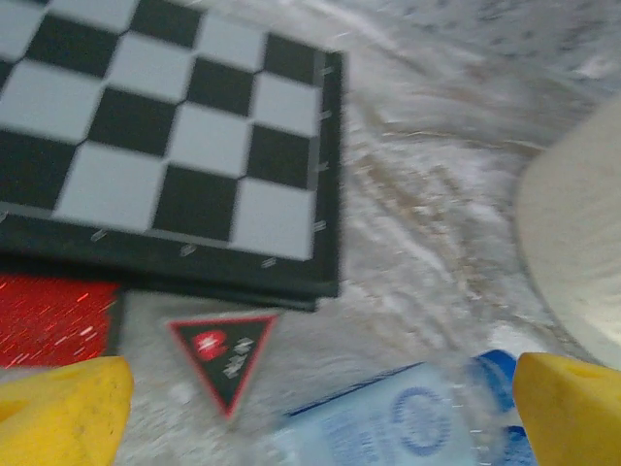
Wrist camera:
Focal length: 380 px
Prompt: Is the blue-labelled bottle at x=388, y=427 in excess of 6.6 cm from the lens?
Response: Yes

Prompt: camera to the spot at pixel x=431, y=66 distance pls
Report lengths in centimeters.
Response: The spot at pixel x=431, y=66 sits about 37.0 cm away.

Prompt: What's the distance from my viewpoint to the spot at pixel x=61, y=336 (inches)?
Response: 6.2 in from the camera.

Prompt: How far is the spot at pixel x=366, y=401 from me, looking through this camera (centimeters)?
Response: I'd say 16.8 cm.

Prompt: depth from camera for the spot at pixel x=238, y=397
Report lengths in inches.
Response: Approximately 7.7 in.

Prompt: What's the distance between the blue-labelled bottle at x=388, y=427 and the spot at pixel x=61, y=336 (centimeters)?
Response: Somewhere around 14.4 cm.

